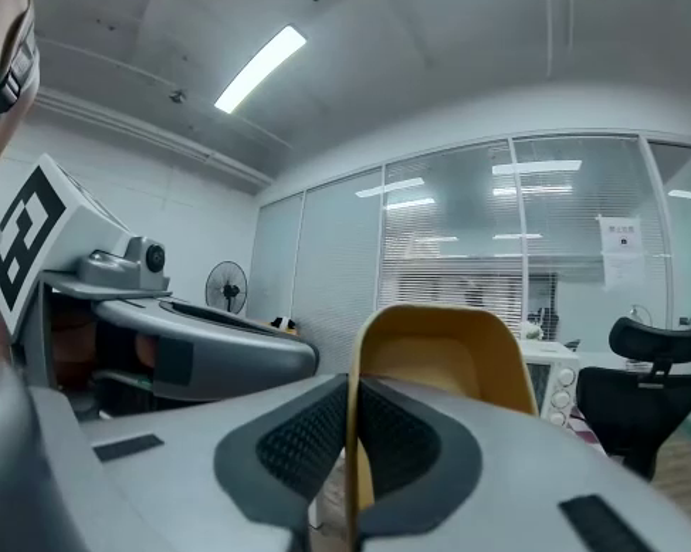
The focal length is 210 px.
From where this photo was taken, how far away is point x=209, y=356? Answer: 7.4 cm.
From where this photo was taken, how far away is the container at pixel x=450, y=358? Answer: 14.9 cm.
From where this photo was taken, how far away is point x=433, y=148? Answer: 149.9 cm.
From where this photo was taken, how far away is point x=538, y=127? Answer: 99.2 cm.
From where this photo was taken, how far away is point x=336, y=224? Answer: 207.9 cm.
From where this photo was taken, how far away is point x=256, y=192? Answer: 314.8 cm.
